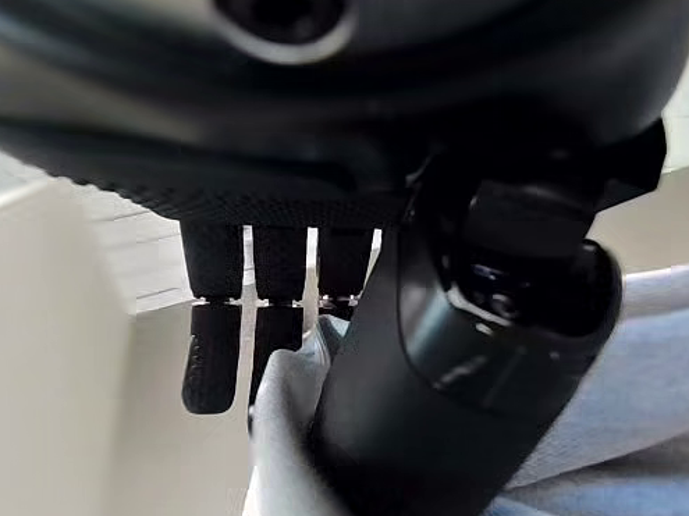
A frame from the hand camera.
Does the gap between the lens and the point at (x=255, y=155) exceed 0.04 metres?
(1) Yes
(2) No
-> (1) Yes
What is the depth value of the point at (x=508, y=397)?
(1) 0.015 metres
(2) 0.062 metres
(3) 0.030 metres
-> (2) 0.062 metres
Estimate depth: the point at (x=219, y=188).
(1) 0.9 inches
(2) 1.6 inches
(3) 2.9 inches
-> (3) 2.9 inches
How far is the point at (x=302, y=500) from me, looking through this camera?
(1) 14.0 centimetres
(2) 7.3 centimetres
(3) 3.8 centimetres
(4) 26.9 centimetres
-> (2) 7.3 centimetres
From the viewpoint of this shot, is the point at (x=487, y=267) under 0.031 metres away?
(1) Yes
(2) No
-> (2) No
